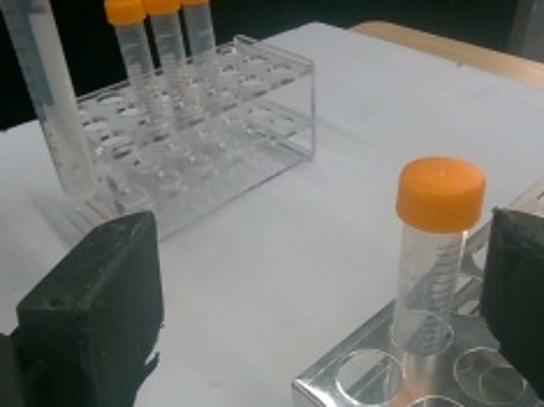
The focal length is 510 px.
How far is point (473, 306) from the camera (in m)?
0.163
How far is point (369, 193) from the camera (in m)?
0.336
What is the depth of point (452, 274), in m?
0.136
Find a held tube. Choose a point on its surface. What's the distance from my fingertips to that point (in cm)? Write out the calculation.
Where the fingertips would meet: pixel (326, 279), depth ≈ 11.2 cm
Held tube: pixel (45, 82), depth ≈ 18.6 cm
Forward = object depth − fingertip depth = 18.6 − 11.2 = 7.4 cm
Right of the fingertips ≈ -9.8 cm
Down from the fingertips ≈ -6.9 cm
Distance = √(forward² + right² + down²) = √(7.4² + (-9.8)² + (-6.9)²) = 14.1 cm
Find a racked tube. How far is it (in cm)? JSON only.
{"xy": [434, 260], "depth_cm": 13.2}
